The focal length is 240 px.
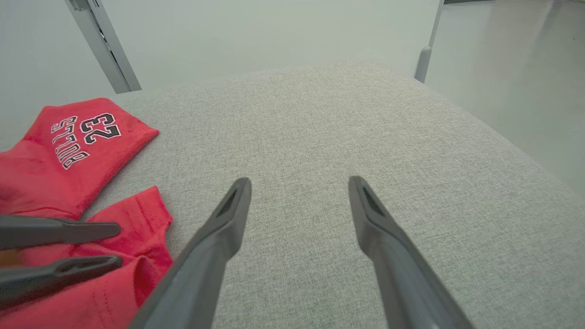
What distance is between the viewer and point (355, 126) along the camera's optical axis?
0.894ft

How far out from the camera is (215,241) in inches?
3.00

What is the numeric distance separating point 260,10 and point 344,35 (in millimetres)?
271

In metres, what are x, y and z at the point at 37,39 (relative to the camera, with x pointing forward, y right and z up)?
(0.558, -0.633, 0.311)

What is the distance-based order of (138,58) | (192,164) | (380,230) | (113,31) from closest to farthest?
(380,230) → (192,164) → (113,31) → (138,58)

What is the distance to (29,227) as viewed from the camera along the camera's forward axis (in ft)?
0.476

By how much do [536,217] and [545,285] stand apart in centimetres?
5.6

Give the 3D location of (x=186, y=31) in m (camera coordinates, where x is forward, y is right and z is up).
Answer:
(0.642, -0.285, 0.356)

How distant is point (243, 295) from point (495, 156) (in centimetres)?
26.2

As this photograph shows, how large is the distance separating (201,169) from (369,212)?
7.21 inches

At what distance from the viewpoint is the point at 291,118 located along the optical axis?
0.947ft

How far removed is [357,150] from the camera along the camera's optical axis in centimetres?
24.3

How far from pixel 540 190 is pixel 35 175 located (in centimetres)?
44.7

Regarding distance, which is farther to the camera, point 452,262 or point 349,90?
point 349,90

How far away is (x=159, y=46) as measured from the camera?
0.646 meters

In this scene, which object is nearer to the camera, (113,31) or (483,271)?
(483,271)

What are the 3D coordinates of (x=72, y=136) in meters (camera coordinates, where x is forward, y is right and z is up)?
(0.229, -0.215, 0.027)

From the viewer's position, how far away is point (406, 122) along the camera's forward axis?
278mm

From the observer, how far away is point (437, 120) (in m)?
0.284

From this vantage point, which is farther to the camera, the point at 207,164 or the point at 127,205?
the point at 207,164

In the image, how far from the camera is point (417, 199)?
0.654 feet

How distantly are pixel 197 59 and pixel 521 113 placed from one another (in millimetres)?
1652

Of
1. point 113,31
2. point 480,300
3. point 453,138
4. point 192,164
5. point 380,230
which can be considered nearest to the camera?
point 380,230
